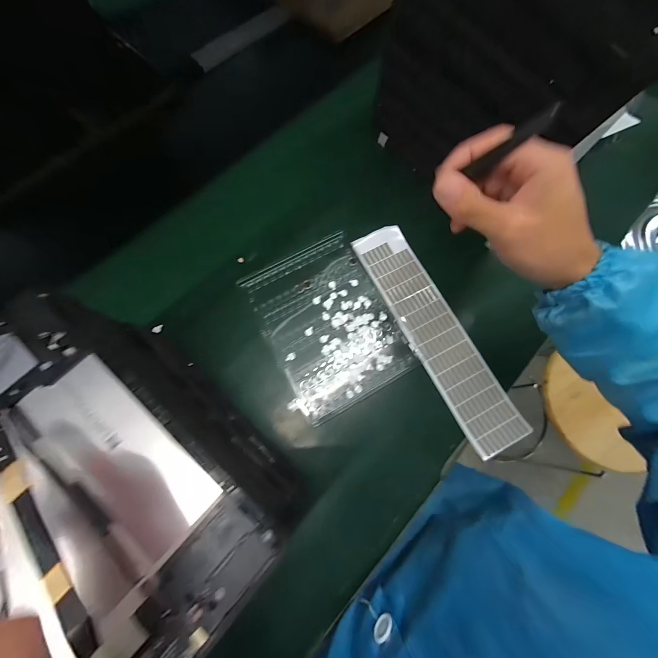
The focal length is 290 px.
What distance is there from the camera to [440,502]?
387 mm

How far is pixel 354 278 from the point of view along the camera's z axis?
1.316ft

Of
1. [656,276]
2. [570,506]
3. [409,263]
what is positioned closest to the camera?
[656,276]

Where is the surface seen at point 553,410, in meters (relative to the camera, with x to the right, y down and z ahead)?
(0.521, 0.189, 0.681)

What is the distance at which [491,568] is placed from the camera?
219 mm

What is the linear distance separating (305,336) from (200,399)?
14.7 cm

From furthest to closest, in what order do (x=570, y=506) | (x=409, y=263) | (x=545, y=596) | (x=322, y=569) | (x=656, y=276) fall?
(x=570, y=506)
(x=409, y=263)
(x=322, y=569)
(x=656, y=276)
(x=545, y=596)

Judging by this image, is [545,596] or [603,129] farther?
[603,129]

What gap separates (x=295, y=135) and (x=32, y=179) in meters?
0.400

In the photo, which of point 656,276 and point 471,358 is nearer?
point 656,276

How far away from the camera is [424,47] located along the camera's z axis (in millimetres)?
323

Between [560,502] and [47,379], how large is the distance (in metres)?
1.415

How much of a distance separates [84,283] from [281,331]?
10.33 inches

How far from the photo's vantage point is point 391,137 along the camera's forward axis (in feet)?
1.479

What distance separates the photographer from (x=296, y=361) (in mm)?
368

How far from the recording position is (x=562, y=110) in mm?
249

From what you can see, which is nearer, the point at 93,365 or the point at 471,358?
the point at 93,365

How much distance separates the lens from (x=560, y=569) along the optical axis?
7.25 inches

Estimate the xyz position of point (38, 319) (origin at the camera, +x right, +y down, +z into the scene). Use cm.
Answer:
(-19.4, -0.7, 19.6)

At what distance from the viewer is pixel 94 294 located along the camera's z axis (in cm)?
36.5

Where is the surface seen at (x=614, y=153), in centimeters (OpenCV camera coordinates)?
(47.1, -29.0, 48.4)

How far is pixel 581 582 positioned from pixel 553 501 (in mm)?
1184

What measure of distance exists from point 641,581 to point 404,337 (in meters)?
0.266
